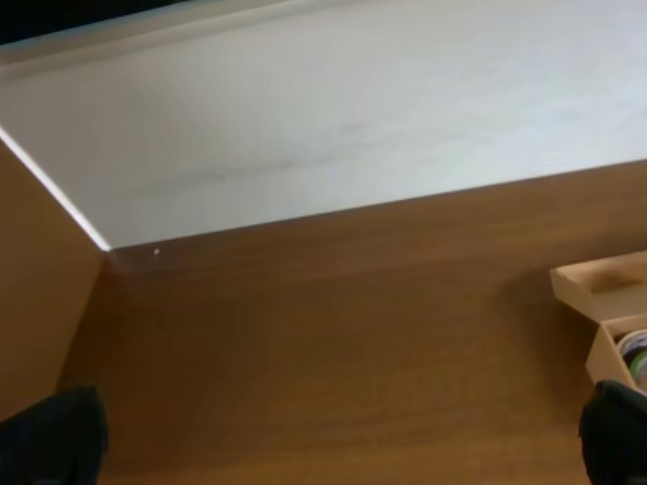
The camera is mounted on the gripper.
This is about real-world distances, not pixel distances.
Operator: How far from the spot at pixel (475, 58) is the spot at pixel (511, 52)? Roughly is fine. Write numbers in words.
Robot: Fifty millimetres.
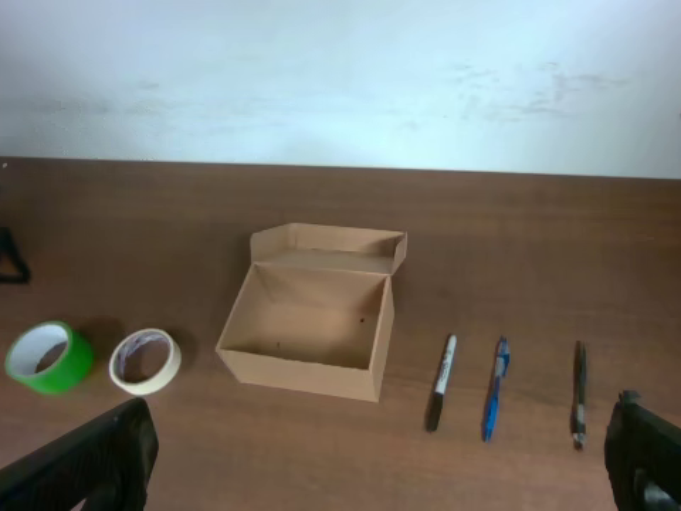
Operator: How far from the spot at pixel (441, 348) is the spot at pixel (456, 456)? Roughly is fine. Write numbers in words.
Robot: One hundred forty-two millimetres.
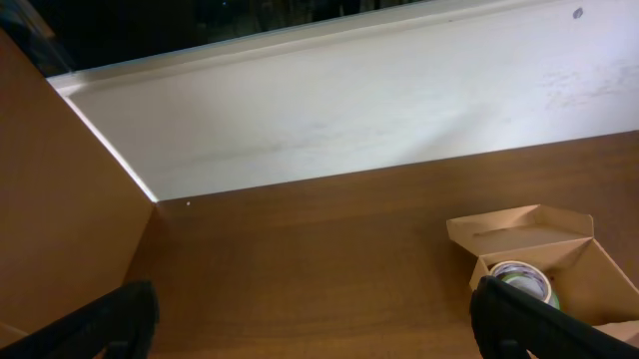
Operator: How far from the spot at pixel (197, 189) is the spot at pixel (134, 193)? Roughly is fine. Write numbers in words.
Robot: One hundred fifty-eight millimetres.
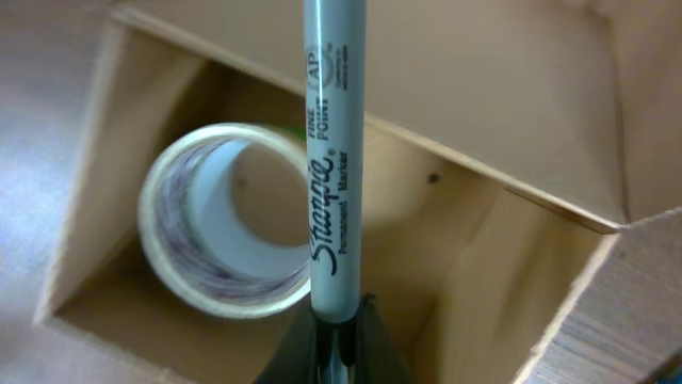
Operator: How far from the spot at pixel (64, 60) is the spot at pixel (496, 70)? Roughly is fine. Write numbers in words.
Robot: Two hundred sixty-seven millimetres.
